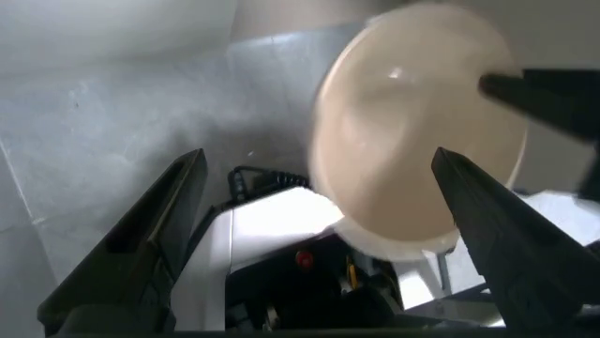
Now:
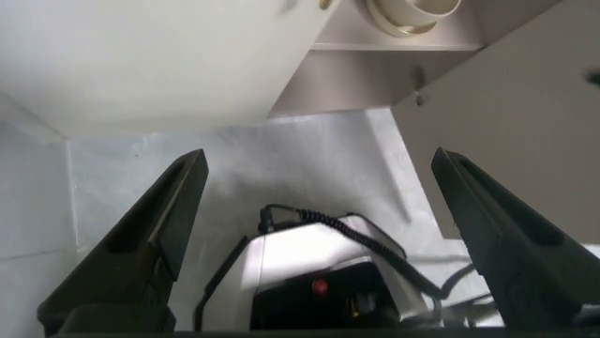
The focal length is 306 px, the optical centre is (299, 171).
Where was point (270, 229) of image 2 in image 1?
[240, 198]
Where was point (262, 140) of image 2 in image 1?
[234, 71]
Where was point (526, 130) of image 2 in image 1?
[595, 50]
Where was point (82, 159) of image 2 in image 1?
[8, 115]
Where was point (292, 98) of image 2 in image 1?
[262, 13]
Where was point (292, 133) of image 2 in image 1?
[273, 59]
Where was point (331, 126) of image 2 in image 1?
[322, 44]
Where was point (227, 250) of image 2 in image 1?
[206, 206]
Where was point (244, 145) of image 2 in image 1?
[211, 80]
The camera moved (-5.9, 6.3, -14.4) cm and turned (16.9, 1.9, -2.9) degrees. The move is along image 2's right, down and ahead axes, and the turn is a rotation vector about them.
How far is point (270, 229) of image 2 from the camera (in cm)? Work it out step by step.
In image 1: (240, 198)
Lens distortion: small
Corrected for the turn = (240, 198) rotated by (-16.9, -1.9, 2.9) degrees = (221, 291)
Disparity in y = 291 - 229 = 62 px
Pixels from centre = 291 - 171 = 120 px
Depth = (focal length × move down - pixels from centre × move ahead) / disparity = (306 × 6.3 - 120 × (-14.4)) / 62 = (1927.8 - (-1728)) / 62 = 3655.8 / 62 = 59.0 cm
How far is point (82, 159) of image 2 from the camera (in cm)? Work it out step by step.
In image 1: (8, 115)
Lens distortion: small
Corrected for the turn = (8, 115) rotated by (-16.9, -1.9, 2.9) degrees = (-6, 190)
Disparity in x = -6 - 82 = -88 px
Pixels from centre = -6 - 299 = -305 px
Depth = (focal length × move right - pixels from centre × move ahead) / disparity = (306 × (-5.9) - (-305) × (-14.4)) / (-88) = (-1805.4 - 4392) / (-88) = -6197.4 / (-88) = 70.4 cm
